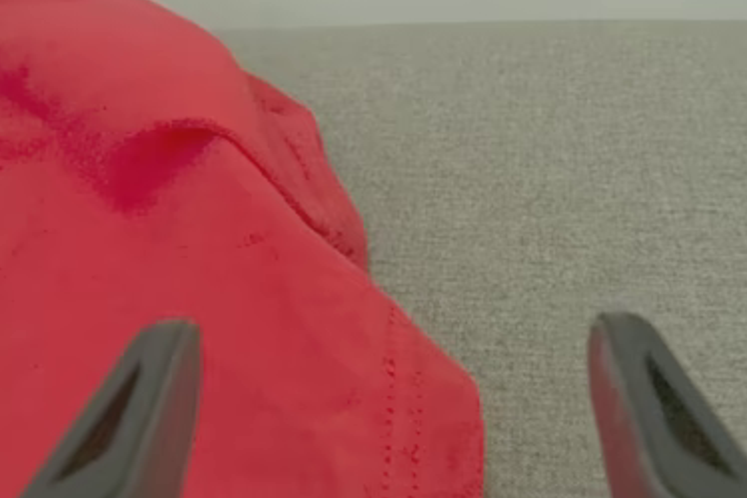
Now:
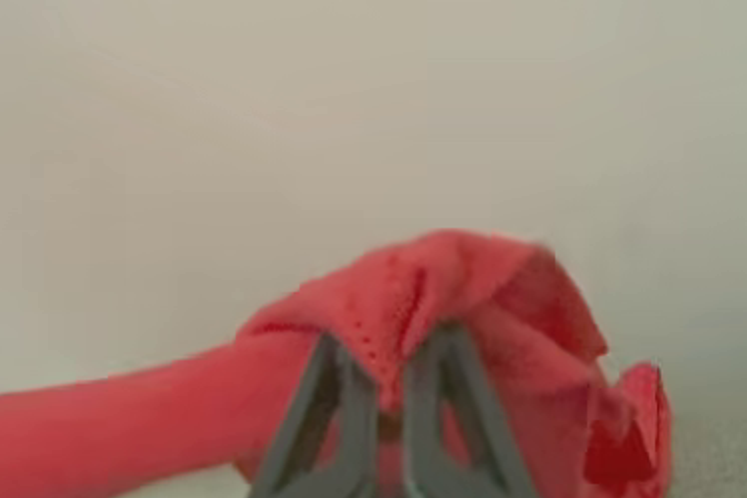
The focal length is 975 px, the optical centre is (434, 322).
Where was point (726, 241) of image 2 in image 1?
out of view
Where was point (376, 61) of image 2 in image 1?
out of view
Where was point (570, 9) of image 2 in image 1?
out of view
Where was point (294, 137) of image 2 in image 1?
out of view
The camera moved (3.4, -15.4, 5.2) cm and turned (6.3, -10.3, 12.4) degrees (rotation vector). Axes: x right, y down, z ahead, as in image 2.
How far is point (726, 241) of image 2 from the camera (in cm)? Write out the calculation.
Match in image 1: out of view, so can't triangulate
Estimated depth ~ 45.1 cm
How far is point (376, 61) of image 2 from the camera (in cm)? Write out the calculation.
Match in image 1: out of view, so can't triangulate
Estimated depth ~ 43.0 cm
